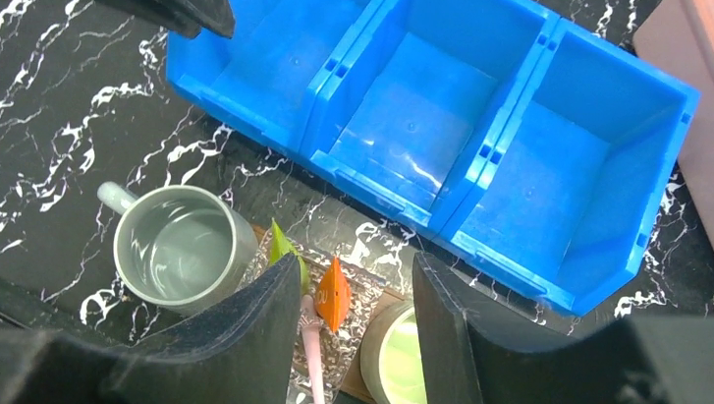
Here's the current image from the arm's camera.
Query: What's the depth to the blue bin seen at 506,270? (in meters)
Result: 0.394 meters
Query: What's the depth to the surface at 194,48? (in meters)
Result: 0.417 meters
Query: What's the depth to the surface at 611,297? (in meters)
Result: 0.450 meters
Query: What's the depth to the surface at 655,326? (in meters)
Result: 0.034 meters
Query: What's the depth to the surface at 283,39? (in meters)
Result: 0.502 meters
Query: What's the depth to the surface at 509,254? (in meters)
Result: 0.452 meters
